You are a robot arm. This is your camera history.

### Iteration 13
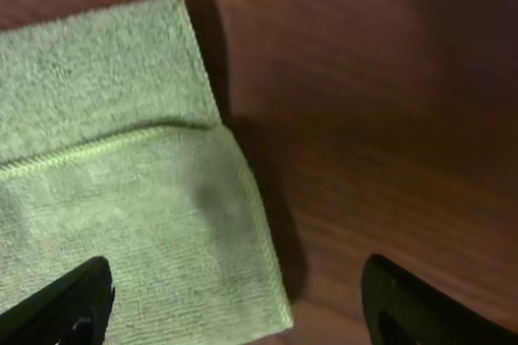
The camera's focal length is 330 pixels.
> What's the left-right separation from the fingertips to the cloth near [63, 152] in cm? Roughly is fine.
left: 7

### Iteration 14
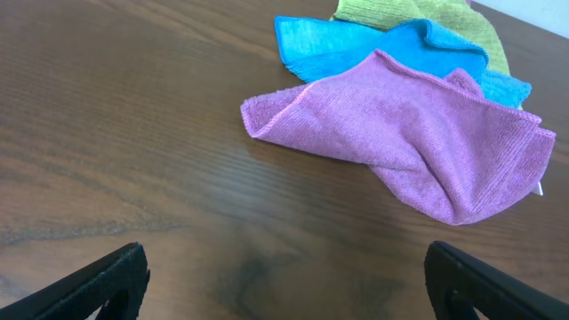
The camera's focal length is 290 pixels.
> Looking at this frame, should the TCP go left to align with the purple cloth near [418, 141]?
no
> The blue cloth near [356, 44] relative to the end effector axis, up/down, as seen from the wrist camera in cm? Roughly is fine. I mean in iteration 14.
up: 5
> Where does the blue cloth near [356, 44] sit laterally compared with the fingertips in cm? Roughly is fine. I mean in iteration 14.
right: 8
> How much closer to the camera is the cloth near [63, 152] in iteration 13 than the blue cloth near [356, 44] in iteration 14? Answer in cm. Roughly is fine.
18
